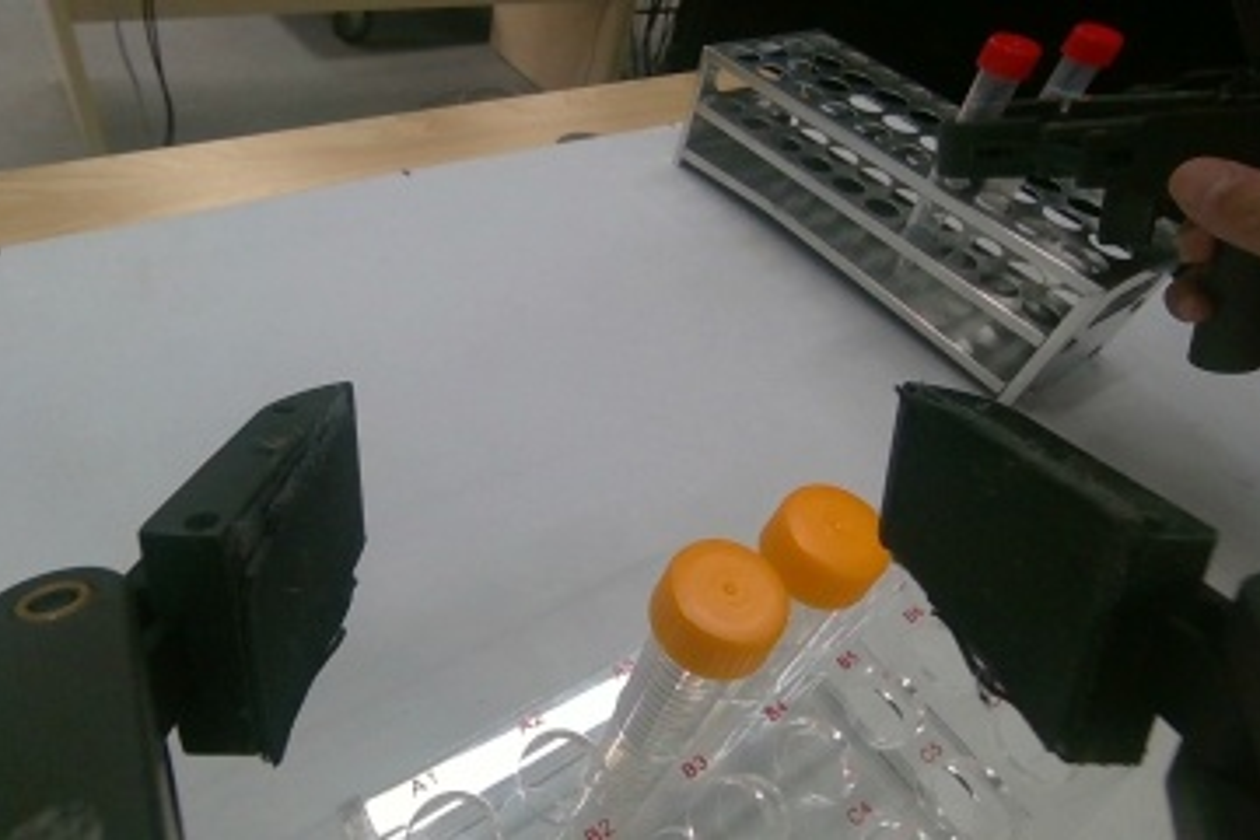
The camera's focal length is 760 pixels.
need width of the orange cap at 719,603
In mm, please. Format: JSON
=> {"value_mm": 20}
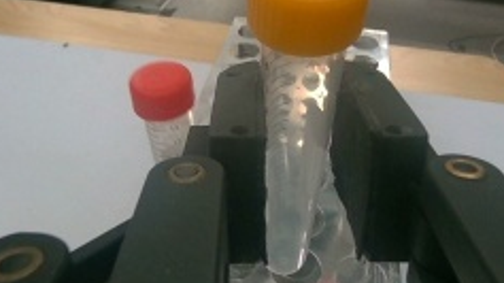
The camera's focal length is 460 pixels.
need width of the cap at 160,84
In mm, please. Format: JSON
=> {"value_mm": 20}
